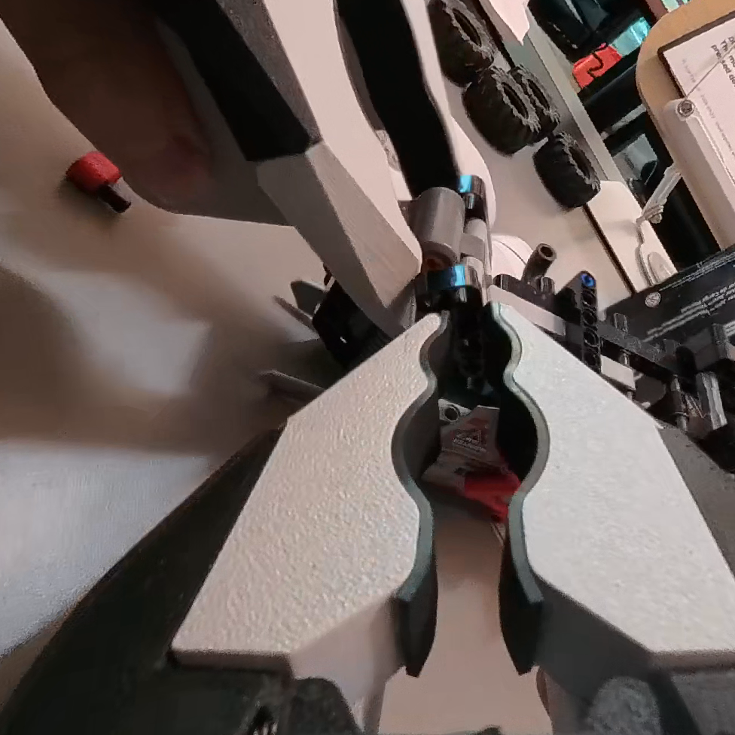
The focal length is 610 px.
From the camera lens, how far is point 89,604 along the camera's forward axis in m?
0.075

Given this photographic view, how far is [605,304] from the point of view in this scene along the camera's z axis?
0.423 m

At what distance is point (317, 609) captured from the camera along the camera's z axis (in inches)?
2.74

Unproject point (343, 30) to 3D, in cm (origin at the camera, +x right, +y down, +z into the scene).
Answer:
(-0.4, -8.0, 14.6)

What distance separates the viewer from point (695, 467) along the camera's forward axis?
8.0cm

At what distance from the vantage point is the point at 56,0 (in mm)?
107

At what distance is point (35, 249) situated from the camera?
0.552 ft

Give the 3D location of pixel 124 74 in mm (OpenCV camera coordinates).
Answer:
(-40, -51, 113)

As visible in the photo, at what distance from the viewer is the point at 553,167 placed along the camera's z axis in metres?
0.433

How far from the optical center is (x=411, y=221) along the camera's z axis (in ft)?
0.516

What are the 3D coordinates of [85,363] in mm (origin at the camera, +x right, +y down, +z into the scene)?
(-66, -1, 163)

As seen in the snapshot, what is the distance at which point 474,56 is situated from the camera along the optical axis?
0.388 meters
